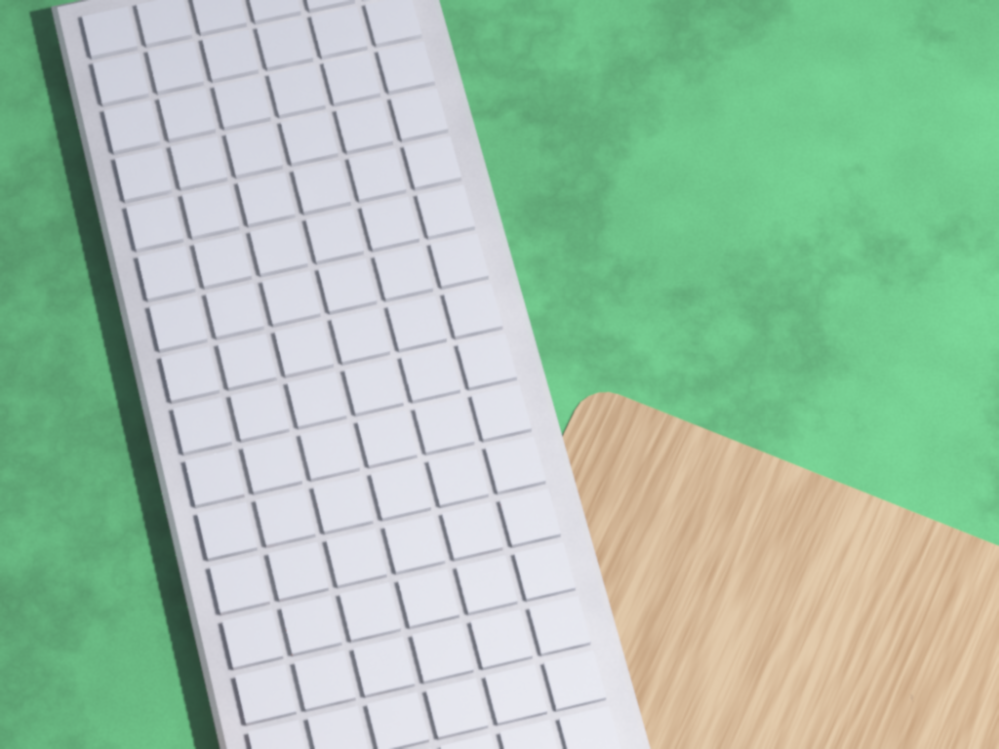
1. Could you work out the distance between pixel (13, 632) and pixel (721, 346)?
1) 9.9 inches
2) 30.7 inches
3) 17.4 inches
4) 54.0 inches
1
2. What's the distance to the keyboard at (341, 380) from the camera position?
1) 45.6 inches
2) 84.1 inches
1
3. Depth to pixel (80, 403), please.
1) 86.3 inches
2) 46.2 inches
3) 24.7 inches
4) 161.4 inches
2
